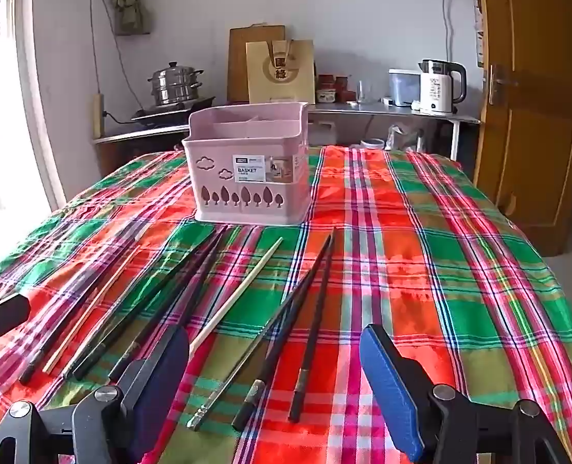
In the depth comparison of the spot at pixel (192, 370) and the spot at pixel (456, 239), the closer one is the spot at pixel (192, 370).
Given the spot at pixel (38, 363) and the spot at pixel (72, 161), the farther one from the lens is the spot at pixel (72, 161).
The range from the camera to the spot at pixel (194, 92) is 1.46 m.
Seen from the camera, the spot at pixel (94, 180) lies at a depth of 1.45 m.
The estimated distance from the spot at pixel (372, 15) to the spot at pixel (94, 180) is 1.72 m.
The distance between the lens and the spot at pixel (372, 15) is 1.35 m.
